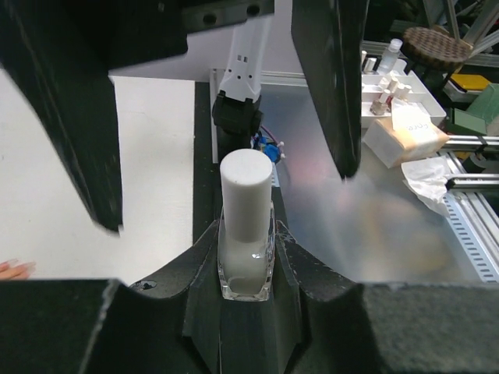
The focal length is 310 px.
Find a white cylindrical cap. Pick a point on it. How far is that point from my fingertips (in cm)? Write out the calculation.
Where the fingertips would meet: at (247, 226), depth: about 14.9 cm
White cylindrical cap: at (245, 167), depth: about 9.4 cm
Ahead = object depth - fingertip depth = 9.4 - 14.9 = -5.5 cm
Right of the fingertips: about 0.0 cm
Down from the fingertips: about -2.4 cm
Total distance = sqrt(ahead^2 + right^2 + down^2) = sqrt((-5.5)^2 + 0.0^2 + (-2.4)^2) = 6.0 cm
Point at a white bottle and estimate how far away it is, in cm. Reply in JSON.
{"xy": [391, 54], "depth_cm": 83.7}
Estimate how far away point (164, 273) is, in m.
0.09
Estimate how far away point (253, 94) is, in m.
0.51
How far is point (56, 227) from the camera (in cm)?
48.9
